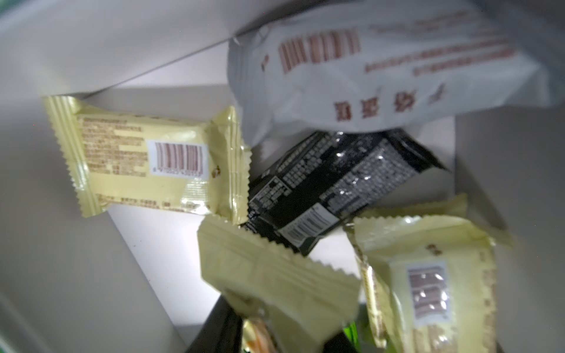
which farther the spot at (58, 24) vs the spot at (461, 334):
the spot at (461, 334)
the spot at (169, 270) depth from viewpoint:
0.127 meters
which farther the spot at (43, 208) vs the spot at (337, 313):
the spot at (43, 208)
larger camera distance the spot at (111, 262) or the spot at (222, 117):
the spot at (111, 262)
Euclidean the spot at (169, 270)–the spot at (337, 313):
0.111 meters
